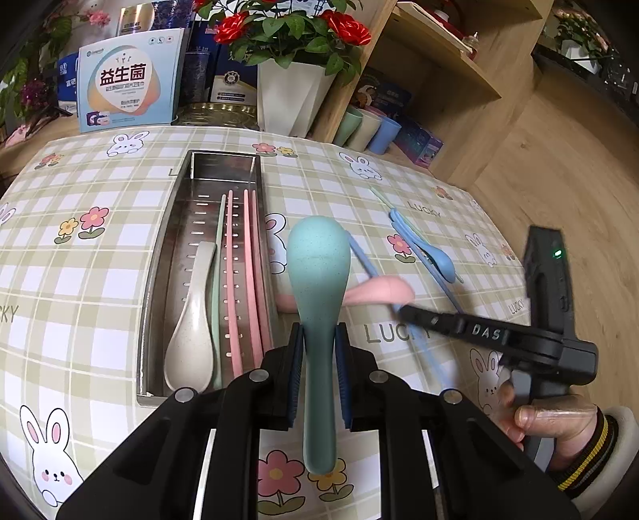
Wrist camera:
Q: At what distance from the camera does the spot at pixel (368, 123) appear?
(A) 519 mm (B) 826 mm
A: (A) 519 mm
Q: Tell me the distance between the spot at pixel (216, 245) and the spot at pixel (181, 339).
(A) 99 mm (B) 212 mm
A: (A) 99 mm
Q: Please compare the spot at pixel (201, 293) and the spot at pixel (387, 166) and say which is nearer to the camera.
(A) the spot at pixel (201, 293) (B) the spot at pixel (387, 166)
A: (A) the spot at pixel (201, 293)
